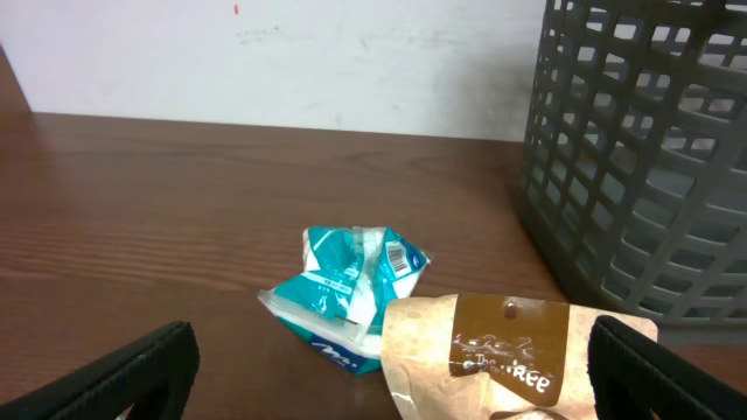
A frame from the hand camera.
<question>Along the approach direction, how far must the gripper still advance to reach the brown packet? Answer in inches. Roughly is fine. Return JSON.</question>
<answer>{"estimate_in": 4}</answer>
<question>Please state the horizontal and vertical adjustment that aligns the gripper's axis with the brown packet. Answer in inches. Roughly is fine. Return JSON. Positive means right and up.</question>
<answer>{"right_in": 3, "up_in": -4}</answer>
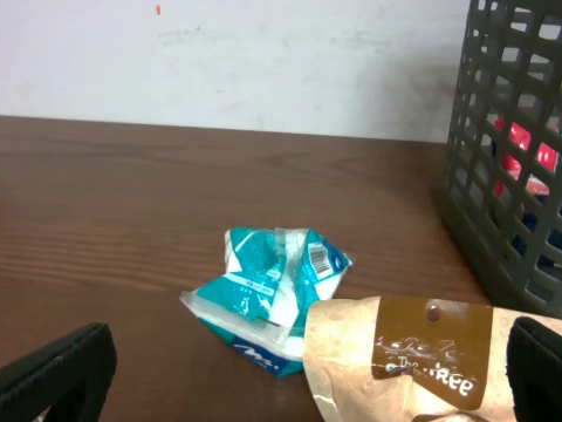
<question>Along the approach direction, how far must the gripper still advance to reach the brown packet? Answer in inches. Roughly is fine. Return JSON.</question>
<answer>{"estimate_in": 4}</answer>
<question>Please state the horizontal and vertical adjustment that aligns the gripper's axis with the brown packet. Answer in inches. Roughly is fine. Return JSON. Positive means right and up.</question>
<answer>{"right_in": 3, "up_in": -4}</answer>
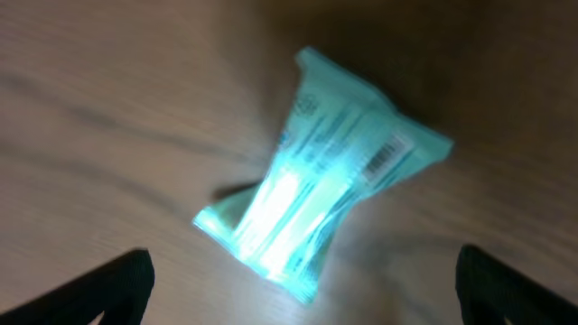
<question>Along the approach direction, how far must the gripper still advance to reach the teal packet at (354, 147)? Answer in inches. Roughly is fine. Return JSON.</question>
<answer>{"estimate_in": 2}</answer>
